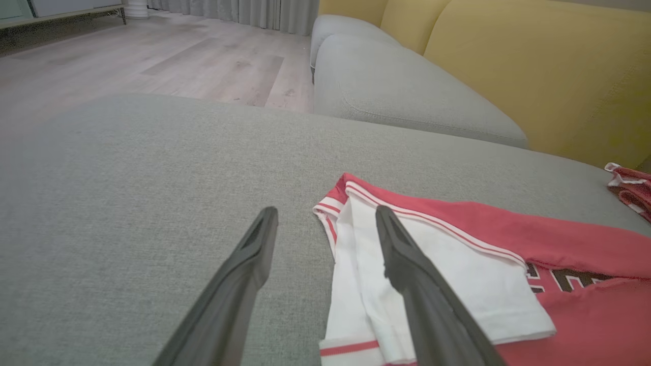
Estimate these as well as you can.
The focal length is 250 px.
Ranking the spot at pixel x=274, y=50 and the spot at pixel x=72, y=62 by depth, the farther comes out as the spot at pixel x=274, y=50.
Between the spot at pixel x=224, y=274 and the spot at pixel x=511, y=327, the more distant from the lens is the spot at pixel x=511, y=327.
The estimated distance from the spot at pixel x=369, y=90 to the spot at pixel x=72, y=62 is 68.3 inches.
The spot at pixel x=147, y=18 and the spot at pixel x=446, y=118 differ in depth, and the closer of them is the spot at pixel x=446, y=118.
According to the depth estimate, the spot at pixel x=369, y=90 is 25.2 inches from the camera.
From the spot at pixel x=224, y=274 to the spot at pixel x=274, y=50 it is 104.0 inches.
